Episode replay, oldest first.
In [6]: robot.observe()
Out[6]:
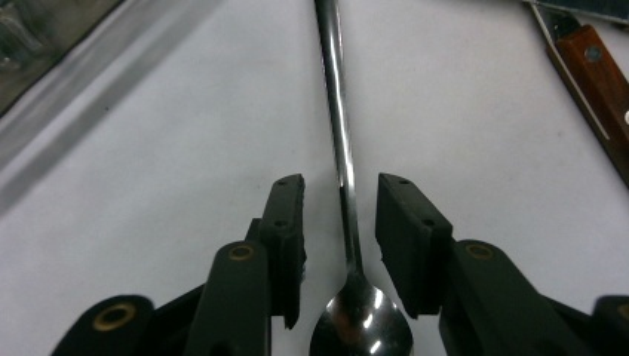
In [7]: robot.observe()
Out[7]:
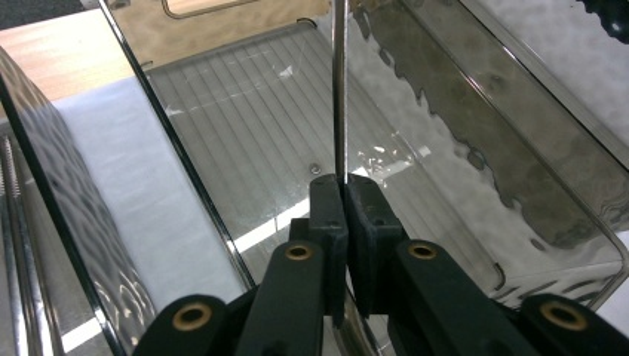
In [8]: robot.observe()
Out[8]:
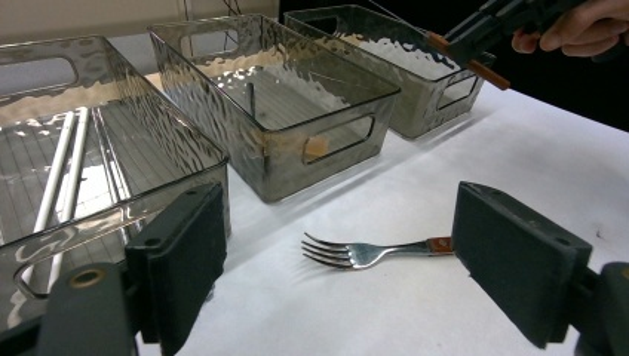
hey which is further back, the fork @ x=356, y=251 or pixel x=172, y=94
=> pixel x=172, y=94
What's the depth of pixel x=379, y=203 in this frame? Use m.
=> 0.296
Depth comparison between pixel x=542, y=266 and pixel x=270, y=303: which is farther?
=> pixel x=270, y=303
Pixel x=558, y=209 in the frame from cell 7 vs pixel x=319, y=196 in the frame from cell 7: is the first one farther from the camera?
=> Yes.
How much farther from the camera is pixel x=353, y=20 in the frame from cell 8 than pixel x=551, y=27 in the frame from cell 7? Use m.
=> 0.263
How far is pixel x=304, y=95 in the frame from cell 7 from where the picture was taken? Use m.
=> 0.243
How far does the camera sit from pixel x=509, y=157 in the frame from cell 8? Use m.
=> 0.377
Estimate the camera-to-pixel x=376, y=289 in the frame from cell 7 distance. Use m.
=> 0.077
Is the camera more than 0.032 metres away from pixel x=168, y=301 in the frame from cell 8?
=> Yes.
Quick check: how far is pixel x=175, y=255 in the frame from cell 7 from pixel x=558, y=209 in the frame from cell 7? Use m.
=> 0.204
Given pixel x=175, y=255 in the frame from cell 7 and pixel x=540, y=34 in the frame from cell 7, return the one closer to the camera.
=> pixel x=175, y=255 in the frame from cell 7
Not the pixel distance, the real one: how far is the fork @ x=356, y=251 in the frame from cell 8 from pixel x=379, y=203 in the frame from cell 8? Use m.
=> 0.062
